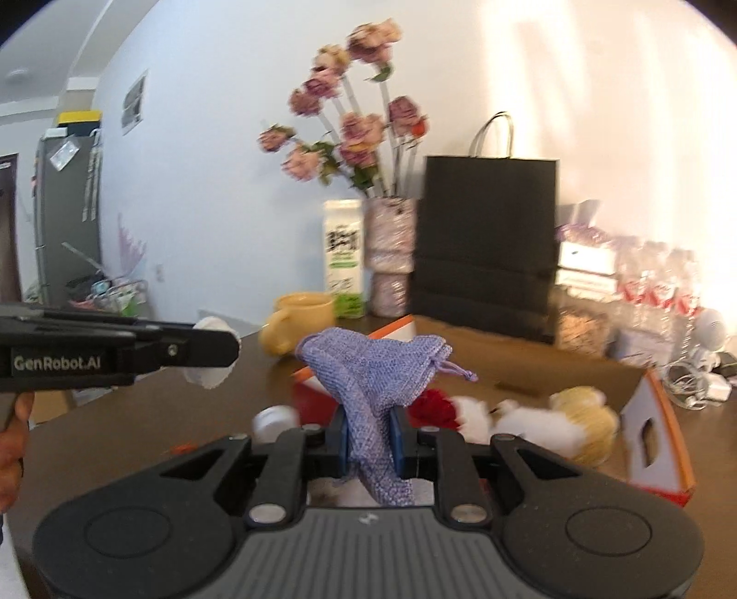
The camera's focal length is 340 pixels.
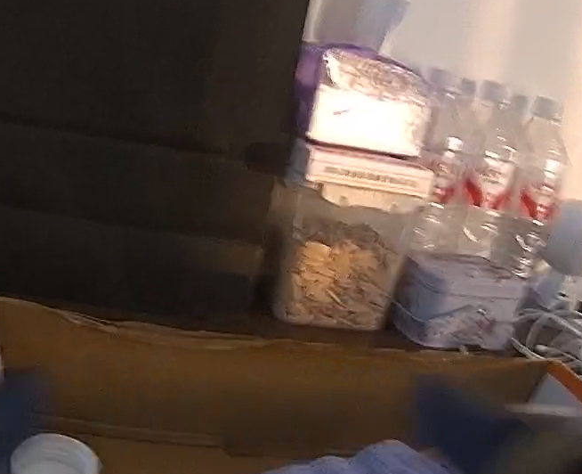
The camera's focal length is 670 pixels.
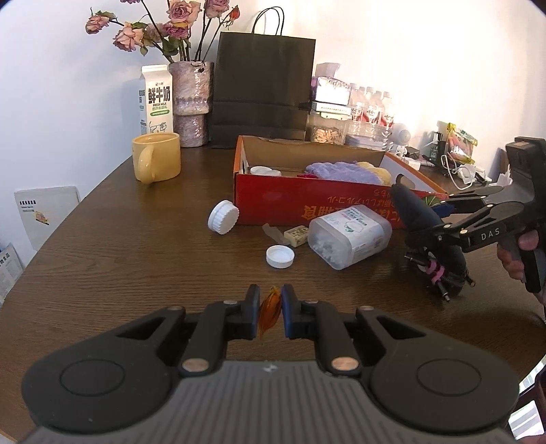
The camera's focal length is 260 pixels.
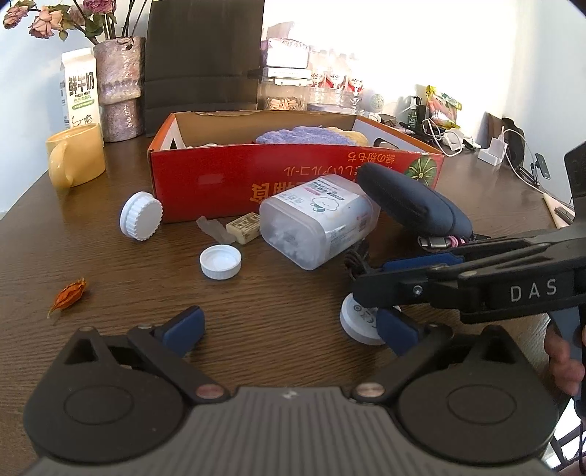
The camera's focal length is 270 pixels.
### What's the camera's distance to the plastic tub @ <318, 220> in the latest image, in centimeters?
19 cm

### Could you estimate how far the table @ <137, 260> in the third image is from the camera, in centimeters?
26 cm

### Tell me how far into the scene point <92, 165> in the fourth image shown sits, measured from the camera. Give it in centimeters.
31 cm

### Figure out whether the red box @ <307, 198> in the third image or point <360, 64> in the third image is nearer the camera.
the red box @ <307, 198> in the third image

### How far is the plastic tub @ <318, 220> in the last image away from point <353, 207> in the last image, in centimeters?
4 cm

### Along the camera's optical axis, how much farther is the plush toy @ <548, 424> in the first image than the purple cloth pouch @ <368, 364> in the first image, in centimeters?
9 cm

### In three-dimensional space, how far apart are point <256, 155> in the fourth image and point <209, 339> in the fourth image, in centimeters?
15 cm

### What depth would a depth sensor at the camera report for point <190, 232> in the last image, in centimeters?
23 cm

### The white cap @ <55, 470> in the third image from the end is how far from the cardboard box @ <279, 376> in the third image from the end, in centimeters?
12 cm

